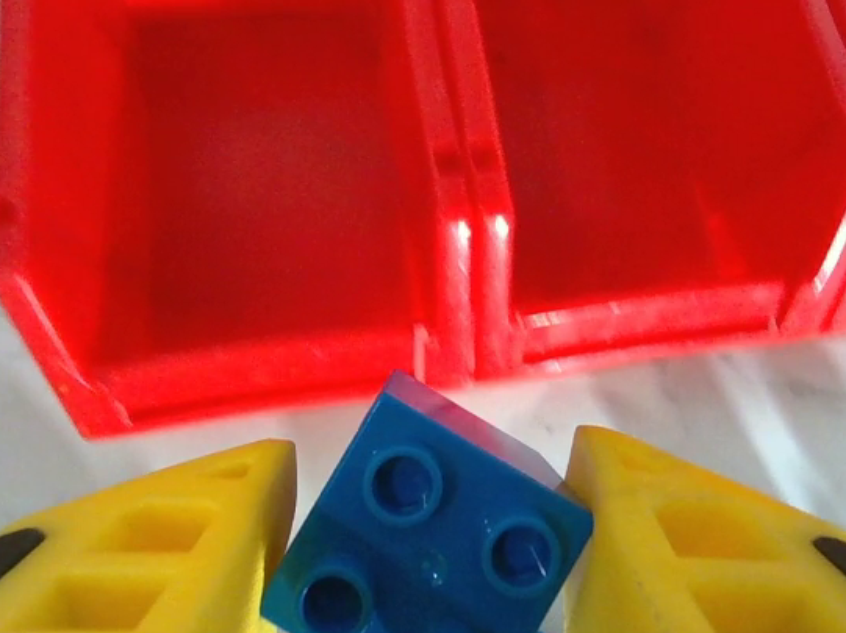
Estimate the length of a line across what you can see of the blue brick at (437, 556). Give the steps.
Actual span ~ 3.0 cm
Edge pixels: (323, 490), (543, 619)
Apparent span = sqrt((543 - 323)**2 + (619 - 490)**2) = 255 px
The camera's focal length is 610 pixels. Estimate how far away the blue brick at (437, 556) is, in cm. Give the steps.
Depth = focal length * actual span / apparent span = 610 * 3.0 / 255 = 7.2 cm
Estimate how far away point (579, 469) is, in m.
0.083
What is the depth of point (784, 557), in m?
0.061
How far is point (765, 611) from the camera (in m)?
0.057
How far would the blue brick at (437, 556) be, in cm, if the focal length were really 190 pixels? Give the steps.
Depth = focal length * actual span / apparent span = 190 * 3.0 / 255 = 2.2 cm
